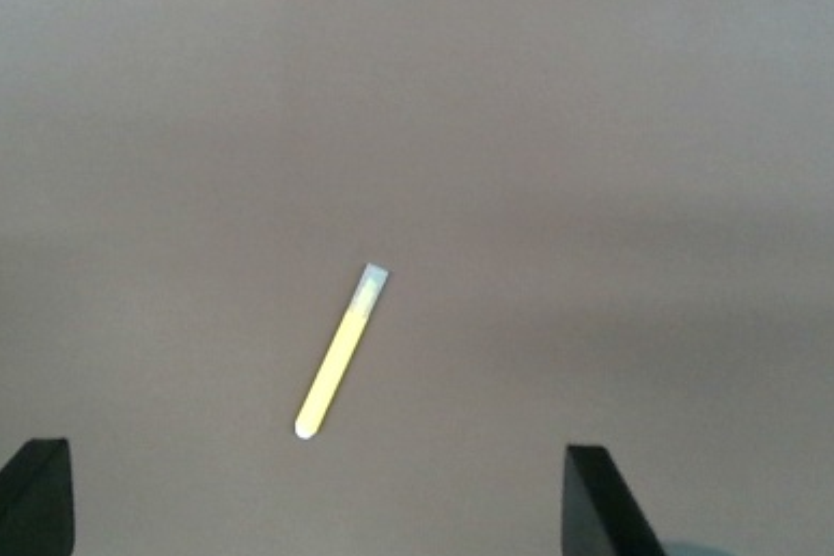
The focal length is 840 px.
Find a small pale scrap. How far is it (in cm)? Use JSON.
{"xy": [373, 276], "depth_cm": 57.0}
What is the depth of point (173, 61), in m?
0.55
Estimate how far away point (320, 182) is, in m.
0.56
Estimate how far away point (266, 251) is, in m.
0.57
